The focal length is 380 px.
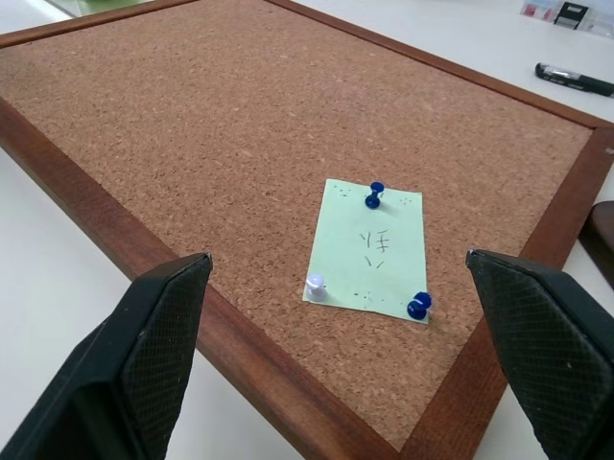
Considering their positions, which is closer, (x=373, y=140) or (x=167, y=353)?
(x=167, y=353)

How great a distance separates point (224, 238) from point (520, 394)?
0.123m

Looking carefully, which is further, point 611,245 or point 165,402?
point 611,245

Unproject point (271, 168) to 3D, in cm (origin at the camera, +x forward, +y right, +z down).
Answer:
(20.0, -1.7, -3.3)

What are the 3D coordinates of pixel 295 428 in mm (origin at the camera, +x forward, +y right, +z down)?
(116, -2, 61)

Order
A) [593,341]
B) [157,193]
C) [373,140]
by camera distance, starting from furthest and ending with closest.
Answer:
[373,140] > [157,193] > [593,341]

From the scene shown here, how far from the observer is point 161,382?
0.233ft

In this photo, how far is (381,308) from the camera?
0.148m

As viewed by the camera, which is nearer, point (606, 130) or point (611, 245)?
point (611, 245)

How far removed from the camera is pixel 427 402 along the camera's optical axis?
0.415 feet

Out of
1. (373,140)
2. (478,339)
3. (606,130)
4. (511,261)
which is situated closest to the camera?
(511,261)

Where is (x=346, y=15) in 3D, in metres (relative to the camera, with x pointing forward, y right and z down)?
(0.360, 0.042, -0.207)

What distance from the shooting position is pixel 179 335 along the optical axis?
0.081 metres

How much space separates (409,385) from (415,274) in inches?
1.90

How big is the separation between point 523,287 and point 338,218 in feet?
0.351

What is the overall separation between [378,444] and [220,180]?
135mm

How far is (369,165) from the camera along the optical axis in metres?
0.209

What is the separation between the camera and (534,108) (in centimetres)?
26.8

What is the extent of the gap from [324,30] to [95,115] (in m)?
0.211

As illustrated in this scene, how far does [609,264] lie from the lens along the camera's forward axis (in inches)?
7.15

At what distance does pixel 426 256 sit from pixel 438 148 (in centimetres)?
8.7

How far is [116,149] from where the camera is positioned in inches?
7.90

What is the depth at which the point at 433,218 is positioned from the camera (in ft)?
0.606
